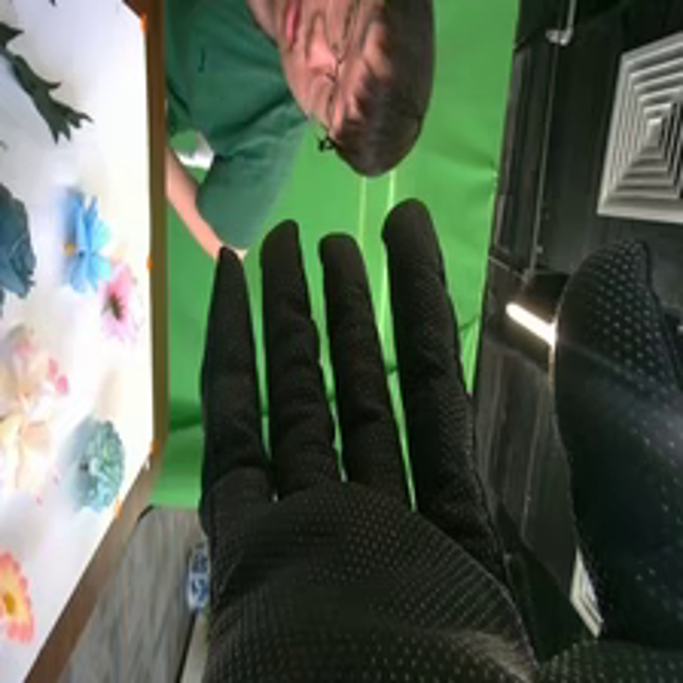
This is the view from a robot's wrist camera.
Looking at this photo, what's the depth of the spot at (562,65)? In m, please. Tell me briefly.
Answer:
Around 2.46 metres.
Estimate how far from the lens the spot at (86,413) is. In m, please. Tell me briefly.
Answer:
About 0.31 metres.
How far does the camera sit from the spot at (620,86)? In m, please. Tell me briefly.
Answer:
I'd say 1.74 metres.
